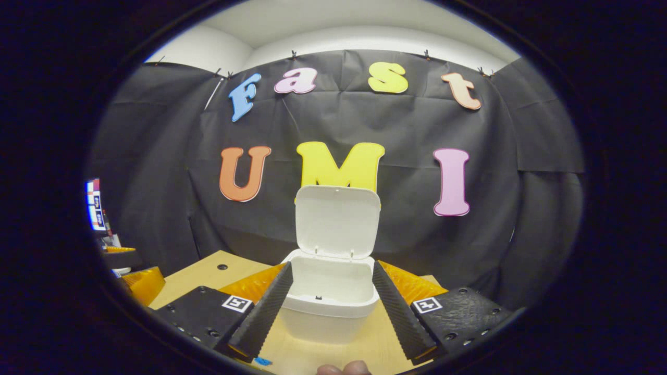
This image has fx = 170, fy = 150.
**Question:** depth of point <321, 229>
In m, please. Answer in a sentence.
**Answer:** It's roughly 0.349 meters from the lens.

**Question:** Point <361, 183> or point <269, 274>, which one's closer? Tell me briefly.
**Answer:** Should be point <269, 274>.

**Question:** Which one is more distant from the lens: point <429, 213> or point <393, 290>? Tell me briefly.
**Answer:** Point <429, 213>, I'd say.

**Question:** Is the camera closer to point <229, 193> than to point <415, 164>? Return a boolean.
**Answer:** false

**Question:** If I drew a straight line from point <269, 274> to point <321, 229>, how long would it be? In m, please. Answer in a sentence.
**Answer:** They're about 0.230 meters apart.

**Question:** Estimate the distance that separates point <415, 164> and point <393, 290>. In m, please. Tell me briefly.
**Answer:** About 0.570 meters, straight-line.

